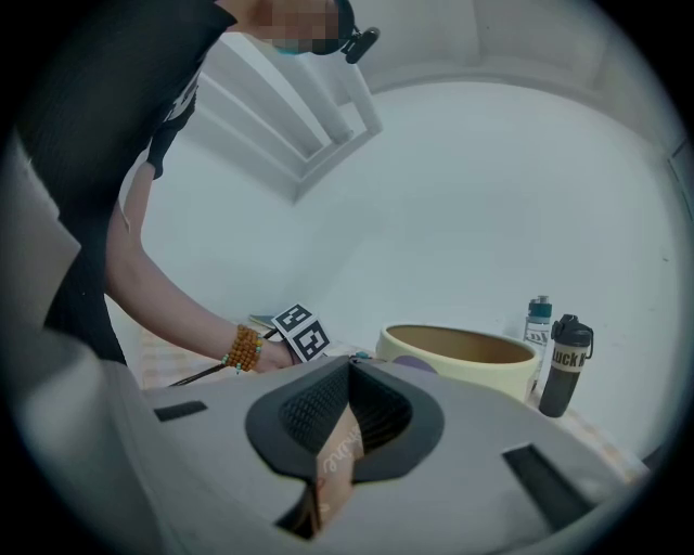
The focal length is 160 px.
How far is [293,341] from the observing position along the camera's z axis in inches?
9.19

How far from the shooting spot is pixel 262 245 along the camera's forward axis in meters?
0.82

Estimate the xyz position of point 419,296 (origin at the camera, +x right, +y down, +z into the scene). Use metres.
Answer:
(0.255, 0.078, 0.555)

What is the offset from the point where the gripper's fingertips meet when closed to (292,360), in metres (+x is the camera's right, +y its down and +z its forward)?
(-0.088, 0.094, 0.147)

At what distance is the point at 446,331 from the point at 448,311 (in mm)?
326

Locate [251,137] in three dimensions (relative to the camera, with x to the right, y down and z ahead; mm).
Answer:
(-523, -746, 648)

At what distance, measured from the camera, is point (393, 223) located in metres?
0.64

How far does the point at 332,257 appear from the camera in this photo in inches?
29.61

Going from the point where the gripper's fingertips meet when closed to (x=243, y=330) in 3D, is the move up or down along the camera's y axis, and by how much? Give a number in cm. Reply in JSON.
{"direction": "down", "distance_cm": 3.6}

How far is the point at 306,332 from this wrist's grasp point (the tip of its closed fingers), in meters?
0.16

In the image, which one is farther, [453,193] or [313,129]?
[313,129]

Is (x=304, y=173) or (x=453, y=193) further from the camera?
(x=304, y=173)

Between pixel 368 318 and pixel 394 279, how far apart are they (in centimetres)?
18.4

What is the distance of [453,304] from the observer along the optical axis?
496 mm

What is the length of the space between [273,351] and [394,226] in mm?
601

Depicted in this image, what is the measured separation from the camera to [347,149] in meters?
0.83

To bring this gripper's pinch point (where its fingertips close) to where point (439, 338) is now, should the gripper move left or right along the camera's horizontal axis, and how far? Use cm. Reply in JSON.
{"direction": "right", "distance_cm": 15.5}

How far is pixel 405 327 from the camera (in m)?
0.23

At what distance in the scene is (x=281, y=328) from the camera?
0.810ft

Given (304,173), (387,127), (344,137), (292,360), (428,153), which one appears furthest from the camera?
(304,173)

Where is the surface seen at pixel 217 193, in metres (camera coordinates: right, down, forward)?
(-0.592, -0.370, 0.580)

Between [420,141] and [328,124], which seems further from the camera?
[328,124]

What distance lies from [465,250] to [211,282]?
3.390ft

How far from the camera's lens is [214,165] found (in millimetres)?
534

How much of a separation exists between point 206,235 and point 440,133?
3.904 feet

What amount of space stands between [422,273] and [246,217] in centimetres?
84.9

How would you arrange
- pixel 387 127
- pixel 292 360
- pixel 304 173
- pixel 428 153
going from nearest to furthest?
pixel 292 360 → pixel 428 153 → pixel 387 127 → pixel 304 173
